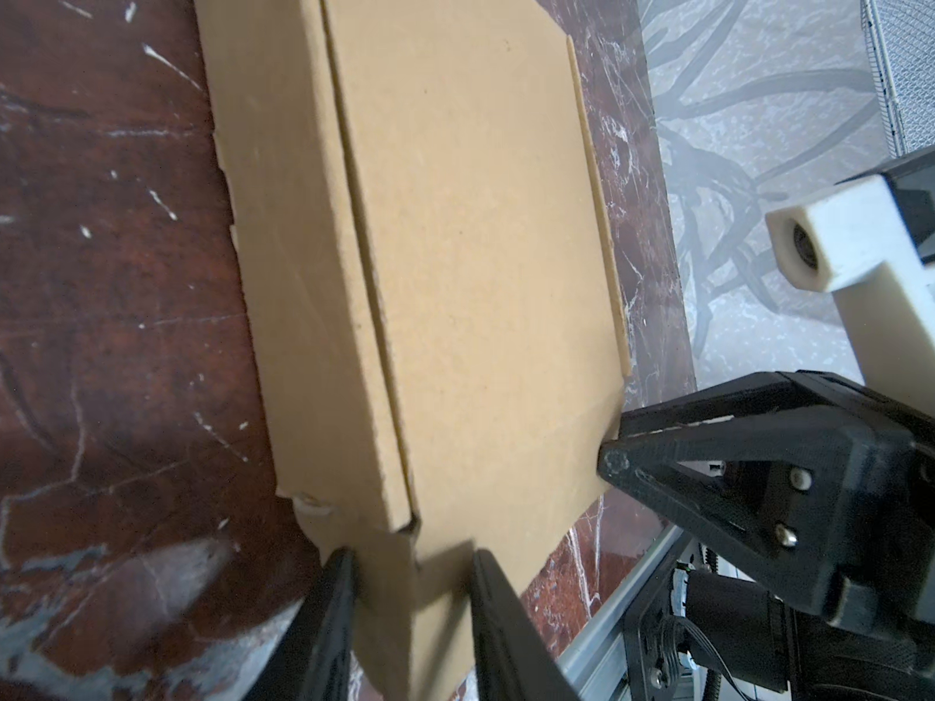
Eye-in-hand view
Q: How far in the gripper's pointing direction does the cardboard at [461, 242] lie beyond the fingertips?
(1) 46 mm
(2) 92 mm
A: 1
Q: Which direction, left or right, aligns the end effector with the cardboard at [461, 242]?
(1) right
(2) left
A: 1
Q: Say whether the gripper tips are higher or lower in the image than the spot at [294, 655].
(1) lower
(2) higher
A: 2
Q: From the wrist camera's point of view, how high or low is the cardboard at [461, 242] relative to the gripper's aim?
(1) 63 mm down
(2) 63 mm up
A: 2
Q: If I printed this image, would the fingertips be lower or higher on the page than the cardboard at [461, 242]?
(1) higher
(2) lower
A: 2
